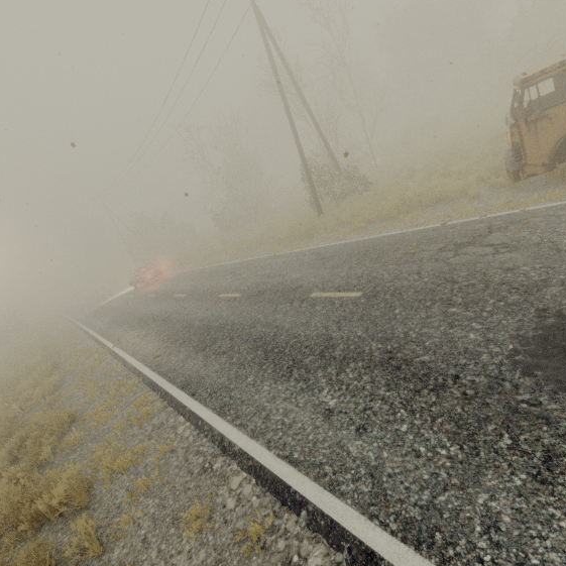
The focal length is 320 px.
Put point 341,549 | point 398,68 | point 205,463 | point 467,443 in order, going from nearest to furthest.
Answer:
point 341,549
point 467,443
point 205,463
point 398,68

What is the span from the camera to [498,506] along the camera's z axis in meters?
2.54

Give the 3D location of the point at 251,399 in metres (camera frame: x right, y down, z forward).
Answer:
(-0.52, 1.89, 5.25)

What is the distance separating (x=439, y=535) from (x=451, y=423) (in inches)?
41.1

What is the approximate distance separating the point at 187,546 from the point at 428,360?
3590 mm

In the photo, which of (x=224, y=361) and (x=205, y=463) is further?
(x=224, y=361)

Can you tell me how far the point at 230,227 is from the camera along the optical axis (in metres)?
34.9

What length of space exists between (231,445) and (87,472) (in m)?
3.33

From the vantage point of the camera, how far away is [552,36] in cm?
2309

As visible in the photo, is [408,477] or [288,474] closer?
[408,477]

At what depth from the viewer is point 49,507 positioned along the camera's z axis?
5.01 metres

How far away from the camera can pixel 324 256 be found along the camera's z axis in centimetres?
1046

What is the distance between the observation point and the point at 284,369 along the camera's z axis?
5541 mm

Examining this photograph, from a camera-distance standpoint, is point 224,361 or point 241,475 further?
point 224,361

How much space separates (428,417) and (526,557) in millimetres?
1323

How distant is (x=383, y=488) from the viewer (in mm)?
3057

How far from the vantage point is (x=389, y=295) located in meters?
6.12

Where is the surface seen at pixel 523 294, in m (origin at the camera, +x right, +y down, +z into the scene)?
(3.25, 0.15, 4.49)

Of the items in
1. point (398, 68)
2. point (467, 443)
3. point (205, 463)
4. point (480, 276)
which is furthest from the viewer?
point (398, 68)

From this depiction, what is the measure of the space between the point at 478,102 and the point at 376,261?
30.2 m

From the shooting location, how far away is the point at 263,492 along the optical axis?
12.3 feet

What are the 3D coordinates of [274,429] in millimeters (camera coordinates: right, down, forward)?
(-116, 1998, 4410)
